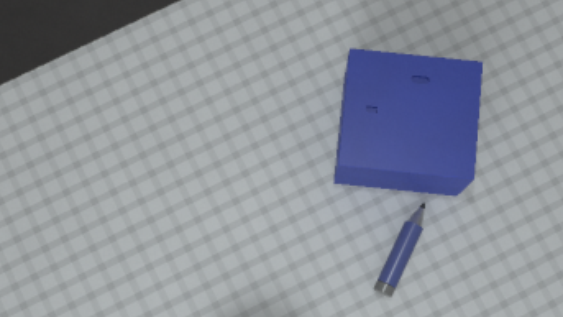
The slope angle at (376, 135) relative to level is 0°.
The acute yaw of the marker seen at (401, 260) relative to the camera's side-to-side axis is 64°.
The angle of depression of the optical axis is 77°.
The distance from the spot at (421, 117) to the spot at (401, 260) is 12 cm.
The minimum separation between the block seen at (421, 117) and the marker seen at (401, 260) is 1 cm.
